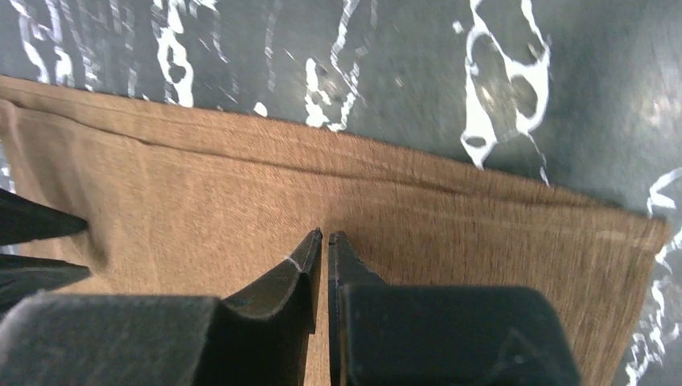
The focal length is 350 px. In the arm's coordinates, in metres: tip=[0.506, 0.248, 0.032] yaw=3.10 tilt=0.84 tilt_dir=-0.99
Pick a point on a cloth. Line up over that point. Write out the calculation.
Cloth: pixel (202, 188)
Spot straight below the gripper: (332, 233)
Gap right in the picture ≈ -0.086 m
Gap up in the picture ≈ 0.011 m
Picture right, in the arm's axes = (cos(yaw), sin(yaw)) = (cos(3.10), sin(3.10)) = (-0.999, 0.042)
Picture up, in the arm's axes = (-sin(yaw), cos(yaw)) = (-0.042, -0.999)
Move = gap right × picture right + gap up × picture up = -0.086 × (-0.999, 0.042) + 0.011 × (-0.042, -0.999) = (0.085, -0.015) m
Target = tip + move = (0.506, 0.248) + (0.085, -0.015) = (0.591, 0.233) m
Length of the move = √(0.085² + (-0.015)²) = 0.086 m
Already lined up (within 0.02 m)? 0.086 ≥ 0.02, so no
